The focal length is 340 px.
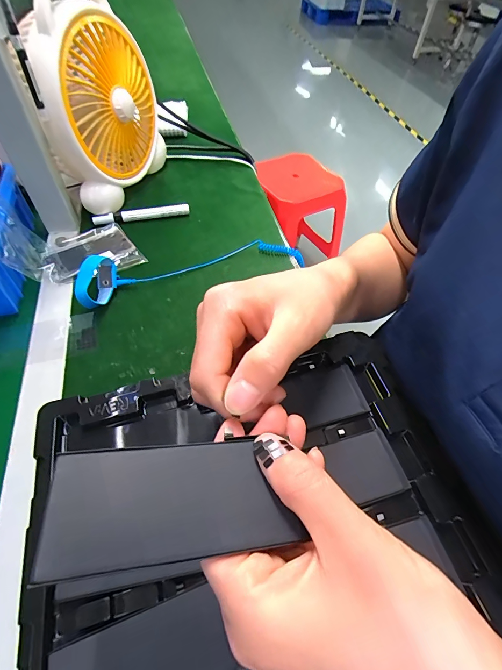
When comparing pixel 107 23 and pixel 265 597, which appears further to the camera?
pixel 107 23

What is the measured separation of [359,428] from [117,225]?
1.426 feet

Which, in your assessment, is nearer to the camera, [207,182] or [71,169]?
[71,169]

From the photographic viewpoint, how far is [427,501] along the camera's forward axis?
223 mm

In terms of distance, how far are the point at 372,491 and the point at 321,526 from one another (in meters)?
0.127

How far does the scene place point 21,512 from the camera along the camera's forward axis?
258mm

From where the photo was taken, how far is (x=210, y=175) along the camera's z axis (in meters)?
0.609

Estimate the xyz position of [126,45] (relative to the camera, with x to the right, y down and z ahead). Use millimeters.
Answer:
(-172, -399, 463)

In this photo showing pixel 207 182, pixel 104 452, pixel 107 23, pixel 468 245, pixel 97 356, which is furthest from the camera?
pixel 207 182

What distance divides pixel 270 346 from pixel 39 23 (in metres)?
0.483

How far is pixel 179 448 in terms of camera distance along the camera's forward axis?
14.6 centimetres

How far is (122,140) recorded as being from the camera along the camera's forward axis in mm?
494

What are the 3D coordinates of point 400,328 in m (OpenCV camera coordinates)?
(0.109, -0.005, 0.243)

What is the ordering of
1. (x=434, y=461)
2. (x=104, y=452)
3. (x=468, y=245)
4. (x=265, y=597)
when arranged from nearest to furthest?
1. (x=265, y=597)
2. (x=104, y=452)
3. (x=468, y=245)
4. (x=434, y=461)

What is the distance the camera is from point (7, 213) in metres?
0.382

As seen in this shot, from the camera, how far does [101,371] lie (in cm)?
35.8

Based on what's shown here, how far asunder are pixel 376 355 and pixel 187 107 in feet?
2.579

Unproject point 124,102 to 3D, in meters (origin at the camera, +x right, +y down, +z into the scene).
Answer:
(-0.182, -0.333, 0.481)

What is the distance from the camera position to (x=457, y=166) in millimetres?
220

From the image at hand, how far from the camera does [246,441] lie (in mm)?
155

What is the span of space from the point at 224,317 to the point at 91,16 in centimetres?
46.5

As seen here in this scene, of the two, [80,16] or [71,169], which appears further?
[71,169]

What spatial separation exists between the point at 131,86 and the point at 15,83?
6.65 inches
